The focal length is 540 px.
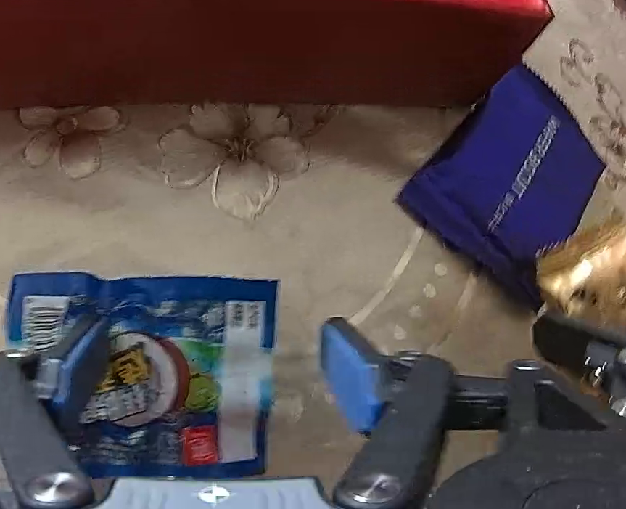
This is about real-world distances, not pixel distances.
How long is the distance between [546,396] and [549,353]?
7.7 cm

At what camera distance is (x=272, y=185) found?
19.6 centimetres

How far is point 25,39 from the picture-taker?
0.14 meters

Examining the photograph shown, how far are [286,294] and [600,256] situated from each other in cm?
11.1

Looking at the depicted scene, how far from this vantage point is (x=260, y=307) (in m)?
0.15

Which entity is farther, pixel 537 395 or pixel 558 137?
pixel 558 137

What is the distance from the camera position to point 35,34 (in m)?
0.14

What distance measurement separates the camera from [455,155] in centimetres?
21.3

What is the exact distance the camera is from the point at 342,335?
0.13m

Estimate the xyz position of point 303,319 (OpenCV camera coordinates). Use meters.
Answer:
(-0.003, 0.022, 0.185)

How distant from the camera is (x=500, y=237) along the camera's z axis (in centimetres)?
20.7

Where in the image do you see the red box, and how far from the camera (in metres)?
[165,54], 0.162 metres

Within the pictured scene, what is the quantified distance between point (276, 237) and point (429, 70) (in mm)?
86

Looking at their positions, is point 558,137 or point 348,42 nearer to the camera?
point 348,42

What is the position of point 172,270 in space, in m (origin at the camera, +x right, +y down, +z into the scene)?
(-0.047, 0.006, 0.178)

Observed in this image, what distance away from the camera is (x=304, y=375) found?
18.0cm

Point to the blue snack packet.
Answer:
(162, 373)

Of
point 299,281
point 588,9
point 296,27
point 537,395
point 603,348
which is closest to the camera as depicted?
point 537,395

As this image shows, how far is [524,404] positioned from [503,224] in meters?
0.13
